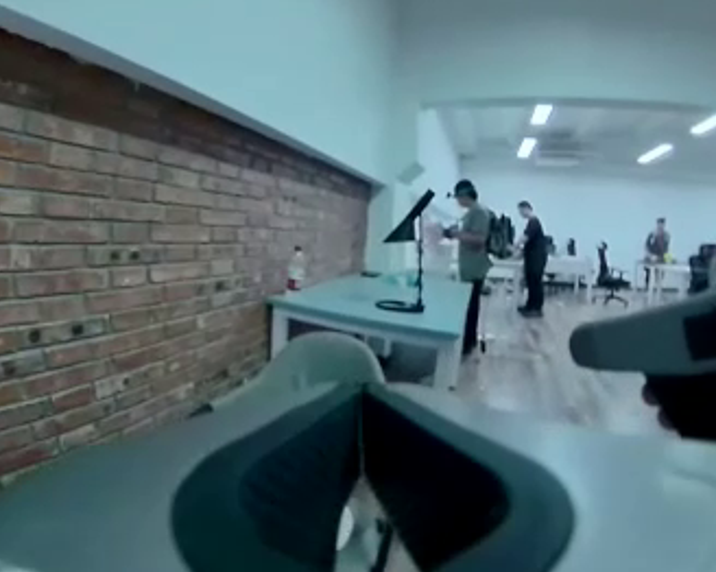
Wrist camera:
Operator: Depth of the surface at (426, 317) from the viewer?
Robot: 1.297m
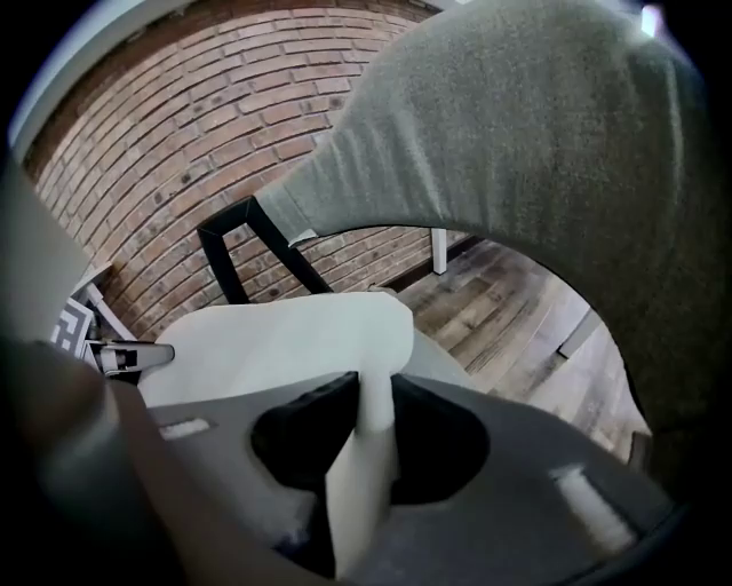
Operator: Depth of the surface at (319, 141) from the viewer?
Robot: 0.438m
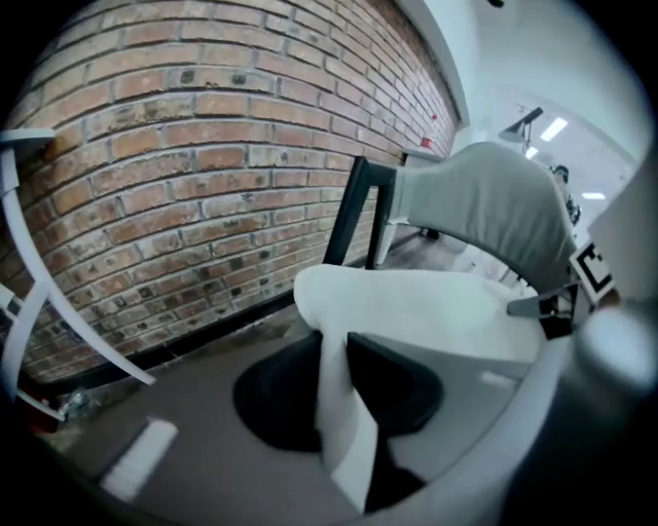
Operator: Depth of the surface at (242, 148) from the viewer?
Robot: 0.285m
